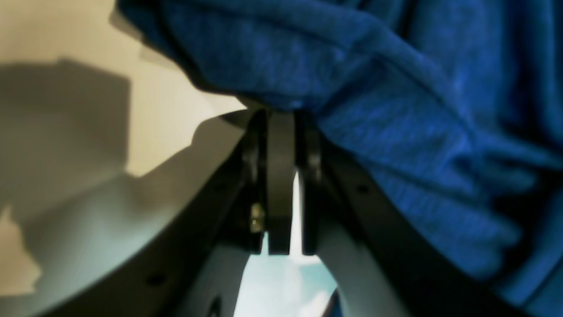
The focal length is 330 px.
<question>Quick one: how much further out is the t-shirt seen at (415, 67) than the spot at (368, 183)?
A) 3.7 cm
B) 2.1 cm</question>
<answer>B</answer>
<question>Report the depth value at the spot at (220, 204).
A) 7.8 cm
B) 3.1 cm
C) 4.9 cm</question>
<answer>A</answer>
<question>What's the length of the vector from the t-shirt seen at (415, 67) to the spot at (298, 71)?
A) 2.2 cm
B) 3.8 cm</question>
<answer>B</answer>
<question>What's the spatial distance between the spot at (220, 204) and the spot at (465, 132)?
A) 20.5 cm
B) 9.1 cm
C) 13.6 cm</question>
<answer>B</answer>
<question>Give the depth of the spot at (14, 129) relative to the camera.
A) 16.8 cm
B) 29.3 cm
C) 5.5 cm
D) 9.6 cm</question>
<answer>D</answer>
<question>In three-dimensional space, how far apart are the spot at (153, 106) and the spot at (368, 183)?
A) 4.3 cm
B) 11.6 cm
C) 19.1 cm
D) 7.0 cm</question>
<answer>D</answer>
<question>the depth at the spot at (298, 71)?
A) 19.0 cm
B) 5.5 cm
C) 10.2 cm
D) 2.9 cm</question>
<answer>C</answer>
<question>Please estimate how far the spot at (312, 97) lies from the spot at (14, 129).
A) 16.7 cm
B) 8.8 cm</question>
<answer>B</answer>
